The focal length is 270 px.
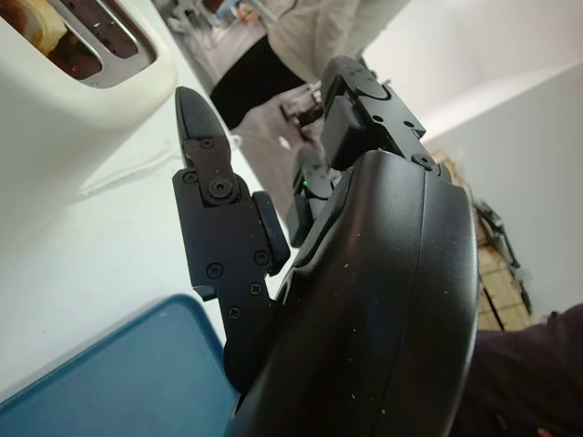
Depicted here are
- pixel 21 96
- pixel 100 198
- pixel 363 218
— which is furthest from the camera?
pixel 100 198

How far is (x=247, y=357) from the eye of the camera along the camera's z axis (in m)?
0.07

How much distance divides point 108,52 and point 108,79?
15 mm

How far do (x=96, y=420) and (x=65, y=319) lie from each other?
7.7 cm

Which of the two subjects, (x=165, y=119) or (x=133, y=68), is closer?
(x=133, y=68)

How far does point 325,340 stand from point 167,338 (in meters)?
0.26

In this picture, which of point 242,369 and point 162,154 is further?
point 162,154

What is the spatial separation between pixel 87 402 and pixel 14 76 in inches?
8.61

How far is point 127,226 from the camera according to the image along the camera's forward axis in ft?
0.96

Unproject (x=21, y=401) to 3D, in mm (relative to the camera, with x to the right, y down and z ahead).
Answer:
(-166, 121, 166)

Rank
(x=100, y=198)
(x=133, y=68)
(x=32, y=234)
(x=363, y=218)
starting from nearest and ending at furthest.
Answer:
(x=363, y=218) → (x=133, y=68) → (x=32, y=234) → (x=100, y=198)

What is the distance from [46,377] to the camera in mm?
179

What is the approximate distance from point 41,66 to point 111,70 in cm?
3.1

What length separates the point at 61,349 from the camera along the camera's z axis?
0.649ft

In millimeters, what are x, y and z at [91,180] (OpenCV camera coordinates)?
(-198, -34, 284)

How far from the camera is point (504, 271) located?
1.50 metres

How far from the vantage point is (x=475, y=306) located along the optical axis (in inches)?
2.37

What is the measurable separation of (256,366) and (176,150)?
1.343 feet

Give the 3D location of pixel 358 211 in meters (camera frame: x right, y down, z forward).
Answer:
(0.018, 0.000, 0.065)

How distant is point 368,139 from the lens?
0.09 meters

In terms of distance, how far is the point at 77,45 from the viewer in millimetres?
116

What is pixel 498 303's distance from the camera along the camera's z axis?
1.56 meters

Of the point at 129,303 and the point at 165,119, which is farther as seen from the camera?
the point at 165,119
